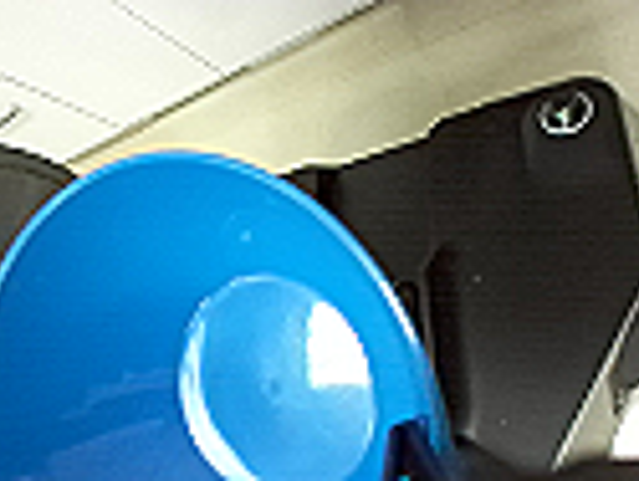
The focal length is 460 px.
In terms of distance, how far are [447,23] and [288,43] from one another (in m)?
0.409

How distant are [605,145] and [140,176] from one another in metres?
0.484

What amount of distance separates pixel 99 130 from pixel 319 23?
82.0 cm

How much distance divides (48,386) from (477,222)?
1.482ft

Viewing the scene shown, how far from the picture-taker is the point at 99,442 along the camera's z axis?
7.85 inches

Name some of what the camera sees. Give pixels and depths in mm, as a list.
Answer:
- blue bowl (196, 340): 216 mm

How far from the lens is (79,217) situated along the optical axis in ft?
0.610

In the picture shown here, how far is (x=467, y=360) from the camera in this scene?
1.590 ft

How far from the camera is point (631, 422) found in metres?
0.628

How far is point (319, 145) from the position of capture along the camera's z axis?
1091mm

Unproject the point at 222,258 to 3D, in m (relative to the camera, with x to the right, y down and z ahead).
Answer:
(-0.041, 0.008, 0.201)

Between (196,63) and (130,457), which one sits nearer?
(130,457)

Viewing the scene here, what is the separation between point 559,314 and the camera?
444 mm

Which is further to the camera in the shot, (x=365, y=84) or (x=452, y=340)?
(x=365, y=84)

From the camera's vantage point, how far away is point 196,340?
0.710ft

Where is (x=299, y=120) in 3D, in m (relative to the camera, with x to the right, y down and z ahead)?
(-0.049, -0.299, 1.153)

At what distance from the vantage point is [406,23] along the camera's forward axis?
3.334 ft

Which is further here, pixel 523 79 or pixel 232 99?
pixel 232 99
